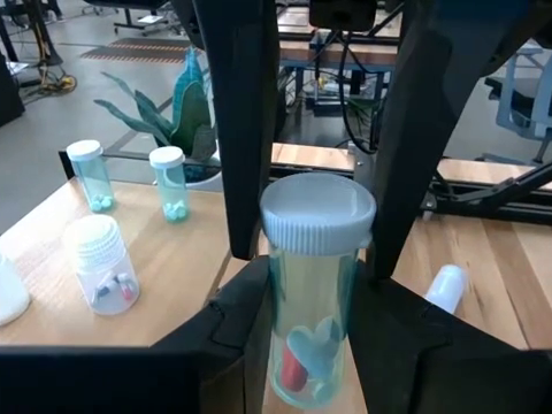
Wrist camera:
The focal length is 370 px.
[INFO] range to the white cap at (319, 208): 9 cm.
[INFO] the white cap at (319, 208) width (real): 3 cm.
